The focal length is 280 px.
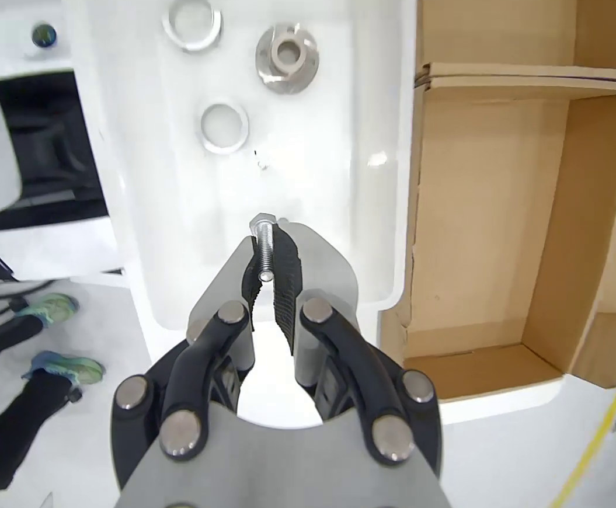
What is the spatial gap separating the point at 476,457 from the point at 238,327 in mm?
2254

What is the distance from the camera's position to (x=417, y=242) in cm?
31.7

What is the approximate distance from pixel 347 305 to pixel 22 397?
1359 mm

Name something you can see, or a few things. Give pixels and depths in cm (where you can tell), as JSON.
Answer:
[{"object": "silver bolt", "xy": [263, 253], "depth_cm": 12.3}, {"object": "clear plastic tray", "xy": [123, 120]}, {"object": "metal flanged hub", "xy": [285, 58], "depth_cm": 22.4}]

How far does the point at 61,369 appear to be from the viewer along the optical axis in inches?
39.39

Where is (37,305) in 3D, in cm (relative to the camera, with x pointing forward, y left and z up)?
(90.4, 96.6, -18.5)

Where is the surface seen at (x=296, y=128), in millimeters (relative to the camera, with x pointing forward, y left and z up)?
(260, 15, 119)

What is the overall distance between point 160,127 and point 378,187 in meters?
0.218

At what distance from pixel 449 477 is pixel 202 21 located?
2394mm

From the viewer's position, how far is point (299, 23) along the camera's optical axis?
0.756ft

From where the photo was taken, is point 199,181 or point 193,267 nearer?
point 199,181

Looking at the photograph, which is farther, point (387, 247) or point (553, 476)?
point (553, 476)

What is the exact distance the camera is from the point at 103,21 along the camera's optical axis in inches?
8.25

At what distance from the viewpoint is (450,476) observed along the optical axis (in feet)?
5.705

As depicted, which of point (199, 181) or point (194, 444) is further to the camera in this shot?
point (199, 181)

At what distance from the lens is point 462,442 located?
5.333 feet

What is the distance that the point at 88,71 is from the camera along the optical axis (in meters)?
0.210

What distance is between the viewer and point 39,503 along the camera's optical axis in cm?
143.9
